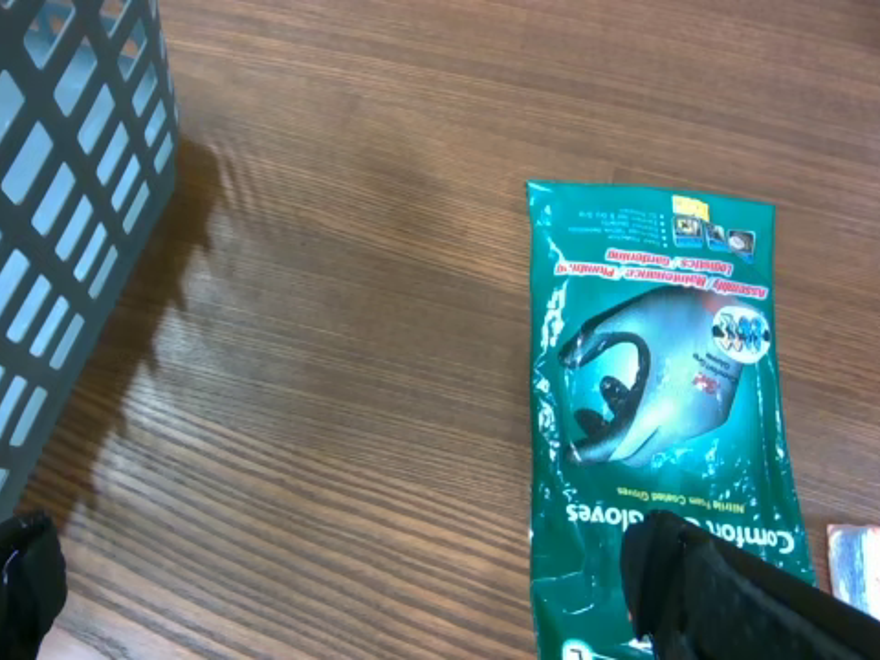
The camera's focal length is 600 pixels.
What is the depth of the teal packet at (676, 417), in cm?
30.4
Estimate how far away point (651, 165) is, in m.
0.363
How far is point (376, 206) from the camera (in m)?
0.351
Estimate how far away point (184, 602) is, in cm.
28.0
